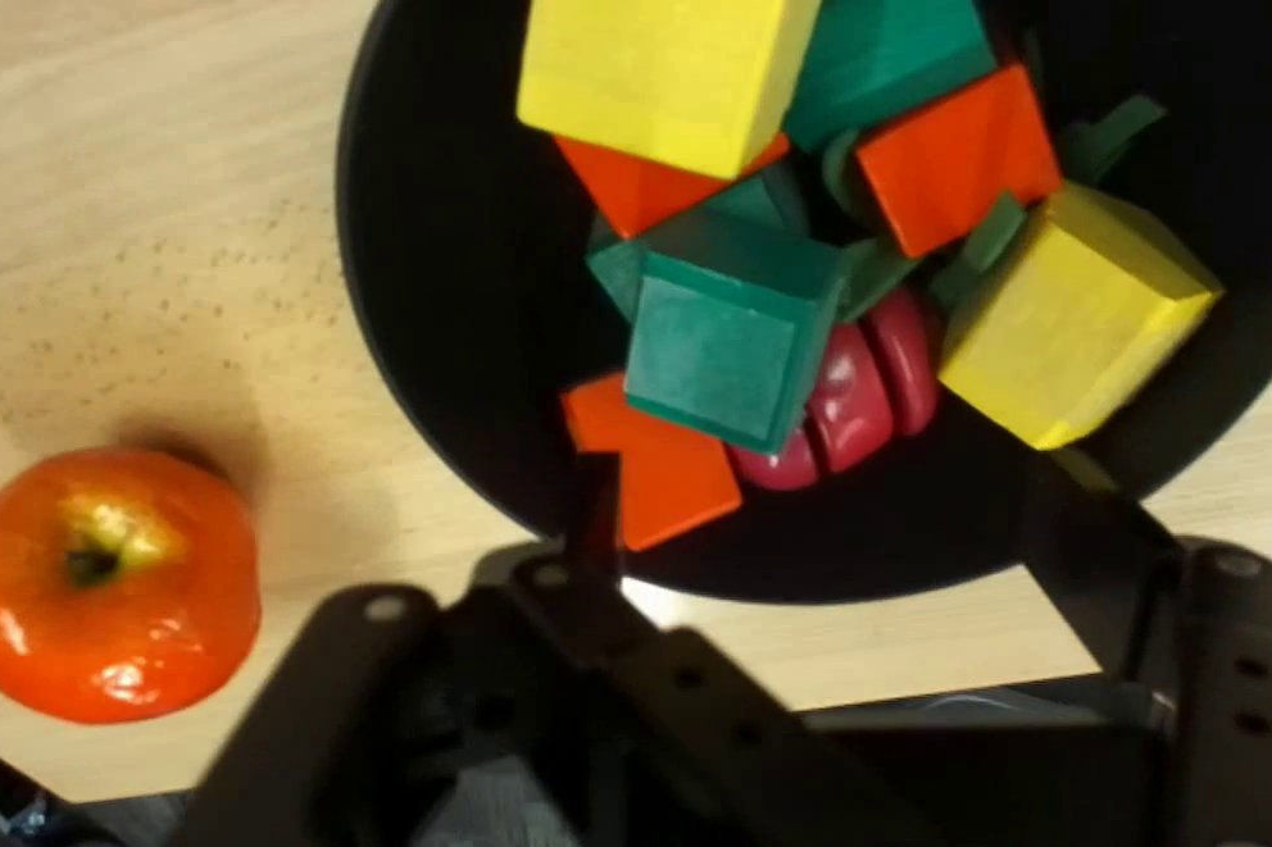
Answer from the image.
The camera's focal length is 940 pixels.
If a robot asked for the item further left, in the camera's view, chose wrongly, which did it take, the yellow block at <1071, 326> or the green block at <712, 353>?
The yellow block.
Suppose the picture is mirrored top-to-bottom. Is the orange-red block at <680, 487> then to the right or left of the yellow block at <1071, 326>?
Left.
